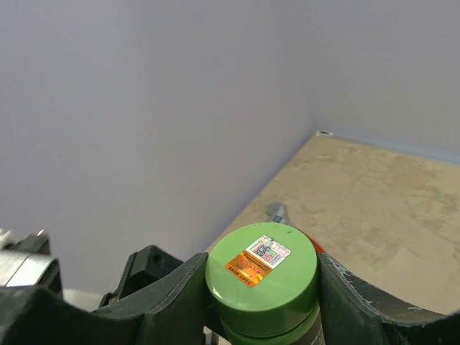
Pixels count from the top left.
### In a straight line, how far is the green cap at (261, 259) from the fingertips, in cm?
1.3 centimeters

